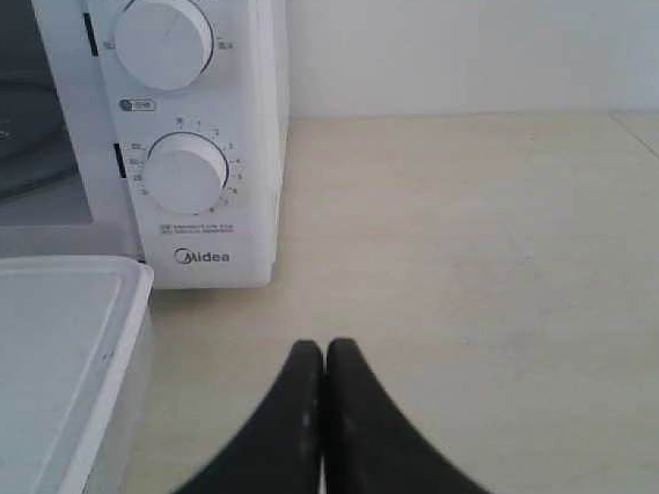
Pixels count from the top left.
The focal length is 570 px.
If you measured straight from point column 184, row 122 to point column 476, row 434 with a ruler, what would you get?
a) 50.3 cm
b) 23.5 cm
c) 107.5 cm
b
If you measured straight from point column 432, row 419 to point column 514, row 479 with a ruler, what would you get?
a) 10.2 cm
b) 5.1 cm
b
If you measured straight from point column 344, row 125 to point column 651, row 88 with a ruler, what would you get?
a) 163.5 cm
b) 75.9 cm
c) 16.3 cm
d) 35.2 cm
d
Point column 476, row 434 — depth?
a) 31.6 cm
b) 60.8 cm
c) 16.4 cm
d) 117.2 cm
a
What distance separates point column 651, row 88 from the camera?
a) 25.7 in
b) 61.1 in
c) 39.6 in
a
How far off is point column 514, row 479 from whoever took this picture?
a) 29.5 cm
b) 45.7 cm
a
